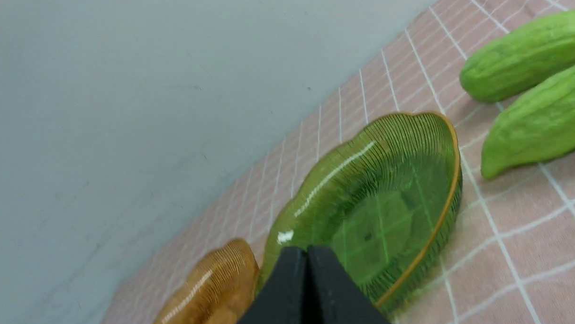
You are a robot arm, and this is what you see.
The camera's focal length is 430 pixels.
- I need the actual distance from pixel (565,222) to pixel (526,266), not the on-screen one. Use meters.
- 0.039 m
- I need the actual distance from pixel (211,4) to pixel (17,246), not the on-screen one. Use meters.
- 0.776 m
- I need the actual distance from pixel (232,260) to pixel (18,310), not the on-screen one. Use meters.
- 0.952 m
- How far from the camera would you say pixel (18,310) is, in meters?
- 1.201 m
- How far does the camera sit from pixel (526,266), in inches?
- 11.0 in
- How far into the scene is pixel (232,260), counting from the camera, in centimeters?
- 58.7 cm
